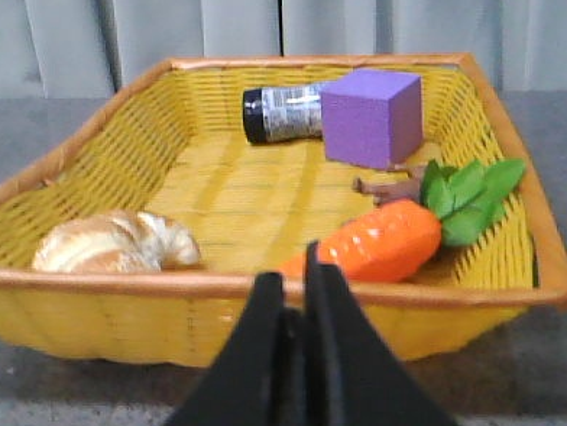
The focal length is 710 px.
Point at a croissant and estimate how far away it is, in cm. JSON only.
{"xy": [114, 245], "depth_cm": 34.7}
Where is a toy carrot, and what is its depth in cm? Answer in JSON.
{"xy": [392, 236], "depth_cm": 36.2}
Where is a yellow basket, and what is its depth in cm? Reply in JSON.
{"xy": [191, 310], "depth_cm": 29.1}
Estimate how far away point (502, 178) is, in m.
0.375
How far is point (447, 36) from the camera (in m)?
0.756
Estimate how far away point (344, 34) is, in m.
0.775
